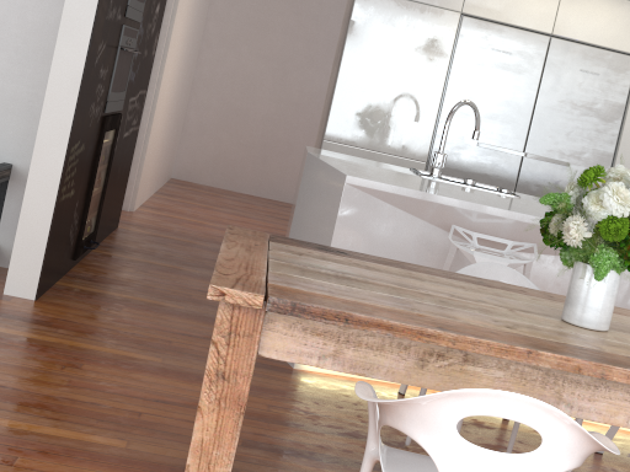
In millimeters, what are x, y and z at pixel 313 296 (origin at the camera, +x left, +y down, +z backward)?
(3, 137, -2492)

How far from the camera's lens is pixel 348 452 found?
3.81 m

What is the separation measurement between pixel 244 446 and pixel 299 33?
7715mm

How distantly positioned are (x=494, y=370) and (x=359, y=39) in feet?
13.6

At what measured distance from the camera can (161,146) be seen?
928cm

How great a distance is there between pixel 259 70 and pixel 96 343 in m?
6.75

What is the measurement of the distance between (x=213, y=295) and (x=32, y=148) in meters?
3.30

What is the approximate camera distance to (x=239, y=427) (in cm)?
247

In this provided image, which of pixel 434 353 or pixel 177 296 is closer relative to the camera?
pixel 434 353

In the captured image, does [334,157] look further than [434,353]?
Yes

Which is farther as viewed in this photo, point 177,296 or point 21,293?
point 177,296

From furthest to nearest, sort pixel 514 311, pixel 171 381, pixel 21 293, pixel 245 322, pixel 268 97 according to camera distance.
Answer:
pixel 268 97
pixel 21 293
pixel 171 381
pixel 514 311
pixel 245 322

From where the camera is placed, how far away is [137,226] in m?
7.60

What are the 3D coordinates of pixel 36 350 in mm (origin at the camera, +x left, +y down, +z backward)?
(1041, 428, -4236)

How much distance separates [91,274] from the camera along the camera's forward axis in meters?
5.77

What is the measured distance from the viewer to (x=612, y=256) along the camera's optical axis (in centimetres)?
279

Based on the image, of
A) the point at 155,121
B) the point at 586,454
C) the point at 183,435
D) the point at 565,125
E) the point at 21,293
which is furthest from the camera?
the point at 155,121

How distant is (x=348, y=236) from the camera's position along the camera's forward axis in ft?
15.1

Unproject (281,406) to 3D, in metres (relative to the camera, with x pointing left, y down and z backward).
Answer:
(0.12, 0.64, -4.18)

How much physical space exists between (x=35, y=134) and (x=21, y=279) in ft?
2.69

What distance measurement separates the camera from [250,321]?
2.44 m

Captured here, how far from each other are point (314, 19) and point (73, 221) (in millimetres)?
5873

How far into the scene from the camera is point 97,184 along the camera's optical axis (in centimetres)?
599
